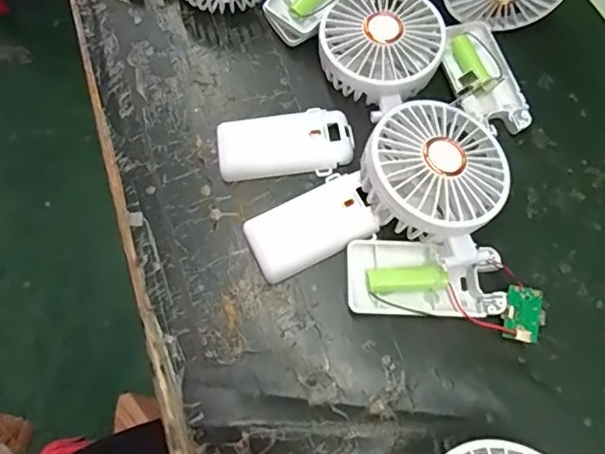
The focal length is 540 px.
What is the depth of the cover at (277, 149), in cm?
38.2
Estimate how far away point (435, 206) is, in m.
0.309
